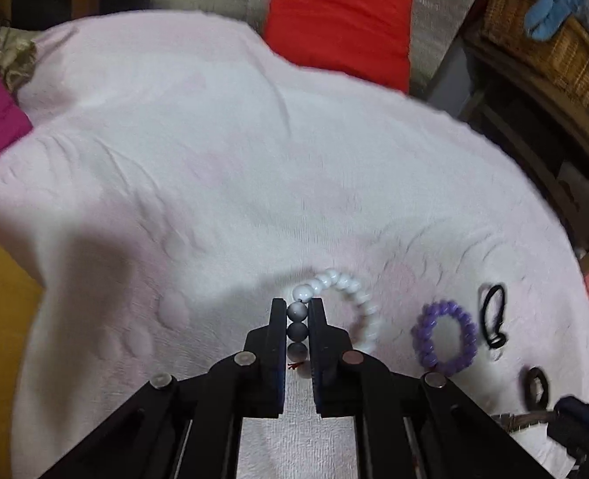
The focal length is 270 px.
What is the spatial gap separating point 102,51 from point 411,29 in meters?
0.842

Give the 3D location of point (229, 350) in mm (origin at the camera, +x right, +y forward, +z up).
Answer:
(-34, 129, -57)

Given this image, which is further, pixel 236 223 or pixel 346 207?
pixel 346 207

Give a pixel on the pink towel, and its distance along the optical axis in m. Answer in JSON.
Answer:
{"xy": [206, 182], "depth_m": 0.189}

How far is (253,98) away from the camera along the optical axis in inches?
10.59

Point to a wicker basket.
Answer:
(548,55)

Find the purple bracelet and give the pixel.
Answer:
(445, 340)

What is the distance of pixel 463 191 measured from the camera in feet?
0.912

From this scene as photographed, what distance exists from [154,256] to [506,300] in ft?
0.929

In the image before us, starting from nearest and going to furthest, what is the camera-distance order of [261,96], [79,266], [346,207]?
[79,266], [346,207], [261,96]

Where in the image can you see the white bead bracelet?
[355, 292]

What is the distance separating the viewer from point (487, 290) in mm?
184

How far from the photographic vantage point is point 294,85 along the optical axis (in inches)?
13.35

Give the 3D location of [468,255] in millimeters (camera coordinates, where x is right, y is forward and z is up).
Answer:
(154, 203, -14)

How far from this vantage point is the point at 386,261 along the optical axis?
6.98 inches

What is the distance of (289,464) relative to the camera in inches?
3.97

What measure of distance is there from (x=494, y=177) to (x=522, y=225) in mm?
105

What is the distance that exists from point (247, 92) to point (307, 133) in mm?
89

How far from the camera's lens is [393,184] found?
24.1 cm

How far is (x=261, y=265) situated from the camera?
0.158 metres

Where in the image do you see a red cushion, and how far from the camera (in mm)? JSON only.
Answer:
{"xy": [337, 37], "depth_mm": 488}

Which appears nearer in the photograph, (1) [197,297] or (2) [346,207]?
(1) [197,297]
